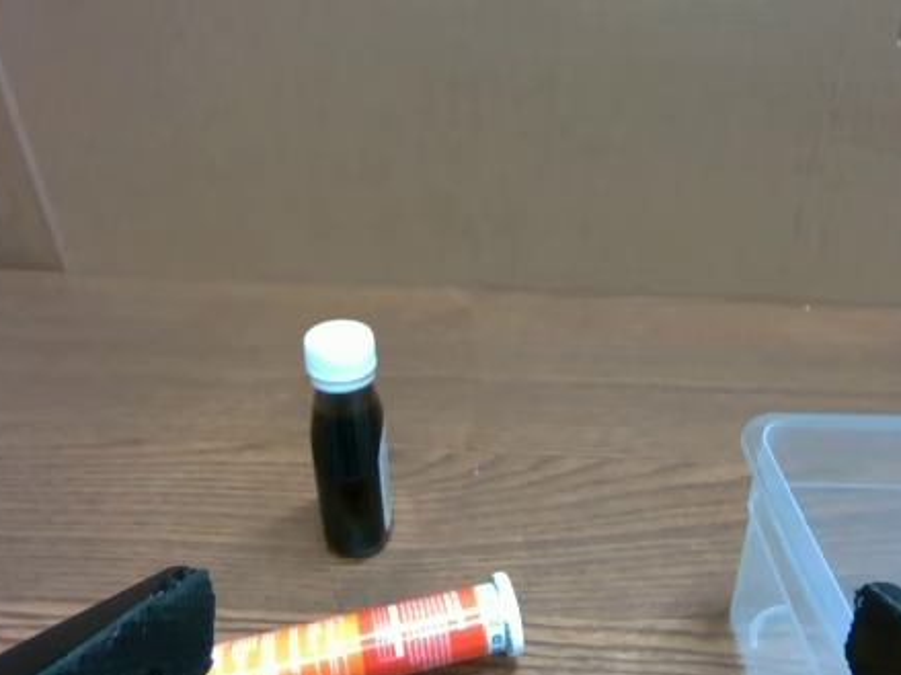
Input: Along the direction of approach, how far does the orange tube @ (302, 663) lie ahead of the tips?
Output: 4.1 in
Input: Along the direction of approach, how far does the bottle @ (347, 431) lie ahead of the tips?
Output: 7.0 in
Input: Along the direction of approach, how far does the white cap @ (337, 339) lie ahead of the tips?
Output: 7.5 in
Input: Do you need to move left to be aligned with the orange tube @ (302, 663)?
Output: yes
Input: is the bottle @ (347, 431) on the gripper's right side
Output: no
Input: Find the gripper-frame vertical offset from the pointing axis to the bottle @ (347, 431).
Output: down 3.1 in
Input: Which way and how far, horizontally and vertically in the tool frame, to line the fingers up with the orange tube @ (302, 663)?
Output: left 3.3 in and down 5.3 in
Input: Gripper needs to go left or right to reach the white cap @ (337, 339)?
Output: left
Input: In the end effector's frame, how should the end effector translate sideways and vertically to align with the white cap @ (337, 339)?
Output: left 3.2 in and down 1.6 in
